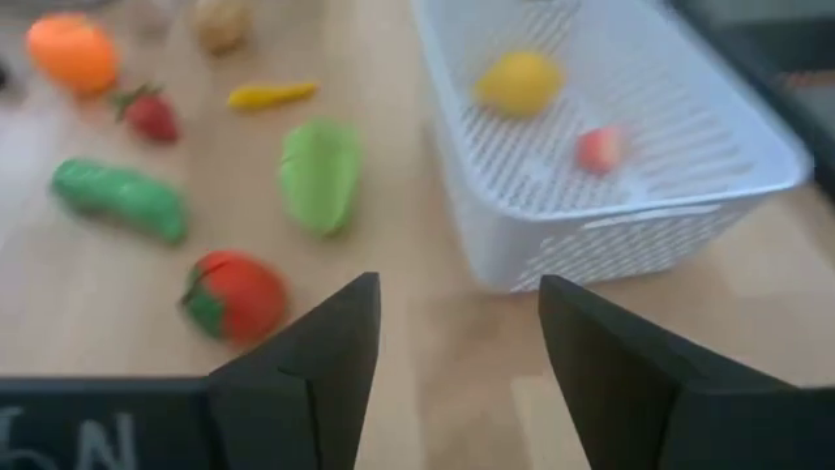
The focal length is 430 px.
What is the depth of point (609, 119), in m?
0.314
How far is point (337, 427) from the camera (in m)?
0.072
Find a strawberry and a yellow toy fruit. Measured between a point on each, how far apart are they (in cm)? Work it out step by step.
Strawberry: at (146, 111), depth ≈ 28.7 cm
Yellow toy fruit: at (523, 80), depth ≈ 29.5 cm
Gap across the image ≈ 25.9 cm
Depth gap = 29.5 - 28.7 = 0.8 cm
Distance = sqrt(gap across the image^2 + depth gap^2) = sqrt(25.9^2 + 0.8^2) = 25.9 cm
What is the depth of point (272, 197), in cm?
27.8
